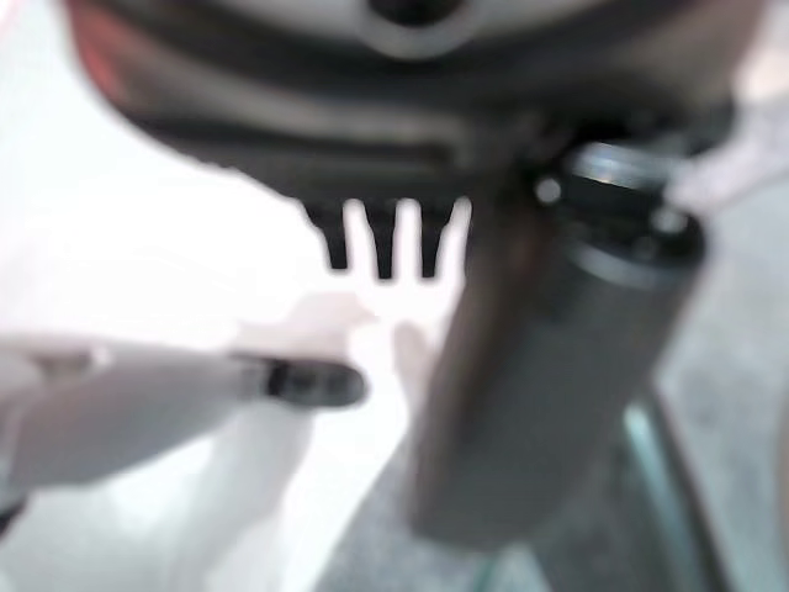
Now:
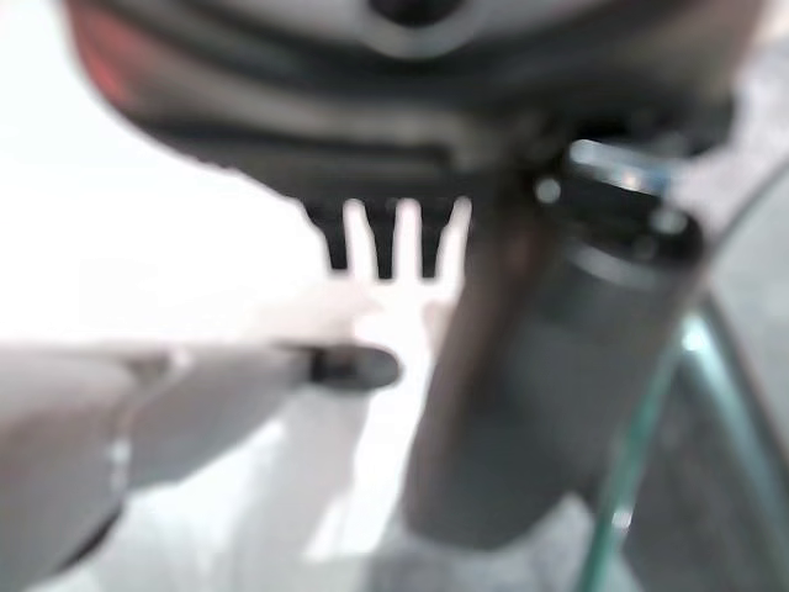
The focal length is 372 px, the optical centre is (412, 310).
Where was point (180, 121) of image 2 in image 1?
on the gripper
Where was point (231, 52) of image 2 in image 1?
on the gripper
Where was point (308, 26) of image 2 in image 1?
on the gripper
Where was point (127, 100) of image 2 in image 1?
on the gripper
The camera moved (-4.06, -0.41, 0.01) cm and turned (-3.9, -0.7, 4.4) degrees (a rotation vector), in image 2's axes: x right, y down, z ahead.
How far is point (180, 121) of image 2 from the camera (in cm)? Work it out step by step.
Same point in image 1: it moves with the camera, so can't triangulate
Estimated depth ~ 5.0 cm
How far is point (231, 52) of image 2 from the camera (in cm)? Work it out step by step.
Same point in image 1: it moves with the camera, so can't triangulate
Estimated depth ~ 4.1 cm
